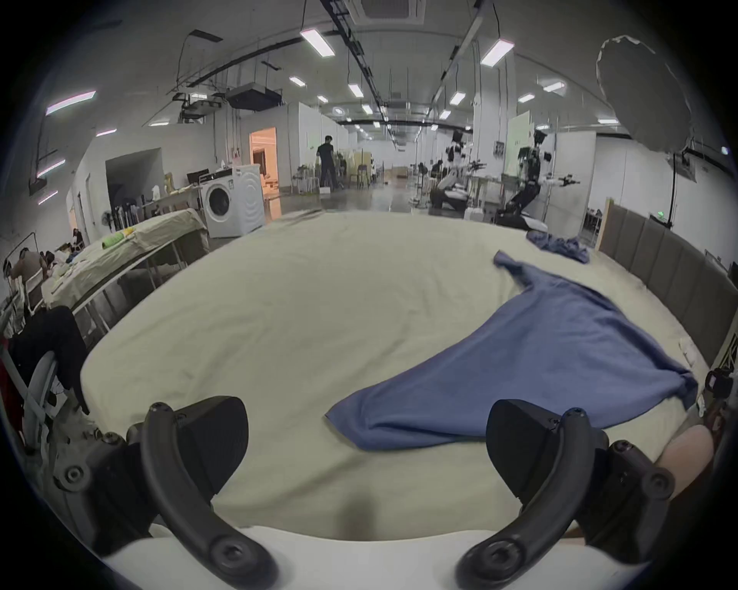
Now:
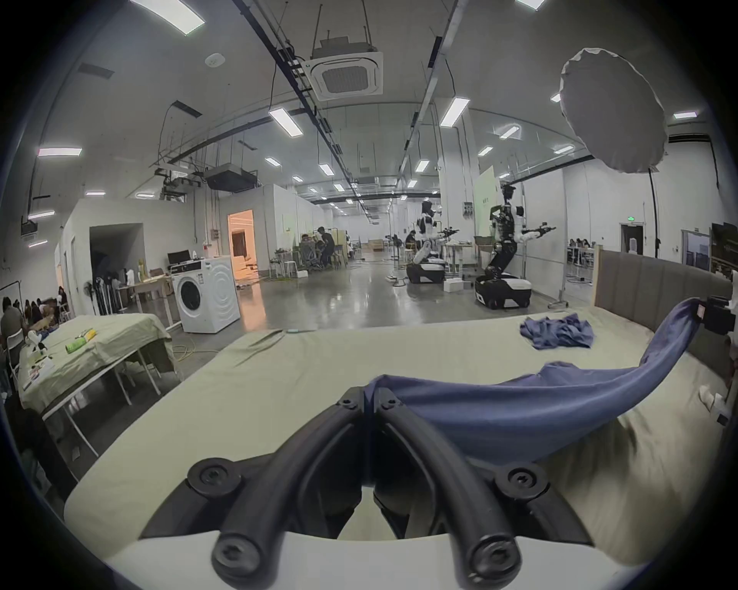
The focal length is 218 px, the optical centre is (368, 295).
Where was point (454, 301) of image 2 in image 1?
hidden
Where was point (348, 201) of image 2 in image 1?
[375, 124]
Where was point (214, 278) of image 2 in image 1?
[243, 184]
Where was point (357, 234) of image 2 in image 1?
[381, 159]
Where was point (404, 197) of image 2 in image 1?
[434, 127]
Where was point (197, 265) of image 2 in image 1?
[228, 172]
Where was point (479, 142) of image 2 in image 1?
[520, 88]
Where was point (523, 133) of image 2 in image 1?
[568, 91]
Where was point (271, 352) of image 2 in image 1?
[316, 220]
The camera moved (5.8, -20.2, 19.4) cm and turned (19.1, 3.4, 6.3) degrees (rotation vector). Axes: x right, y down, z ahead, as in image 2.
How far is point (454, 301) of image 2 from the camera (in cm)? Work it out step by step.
In image 1: hidden, so can't triangulate
Estimated depth ~ 284.8 cm
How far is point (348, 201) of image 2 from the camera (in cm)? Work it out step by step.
In image 1: (375, 124)
Lens distortion: too large to triangulate
Estimated depth ~ 744.4 cm
